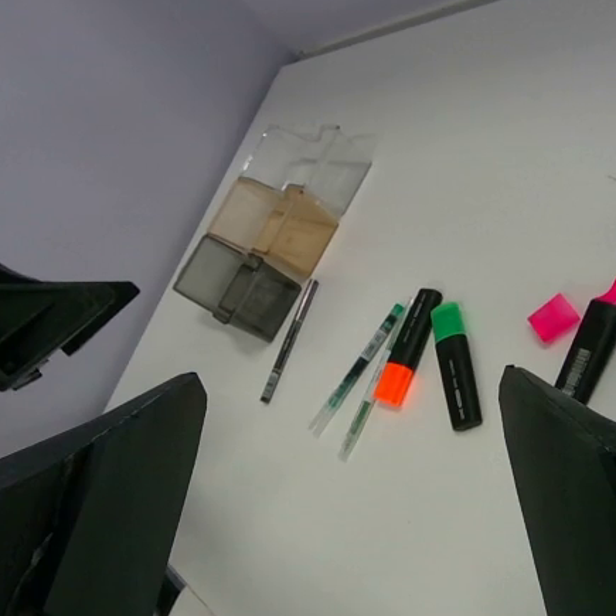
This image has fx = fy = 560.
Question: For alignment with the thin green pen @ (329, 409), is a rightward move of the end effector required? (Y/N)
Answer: N.

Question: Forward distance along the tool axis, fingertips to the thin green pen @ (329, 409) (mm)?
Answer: About 180 millimeters along the axis.

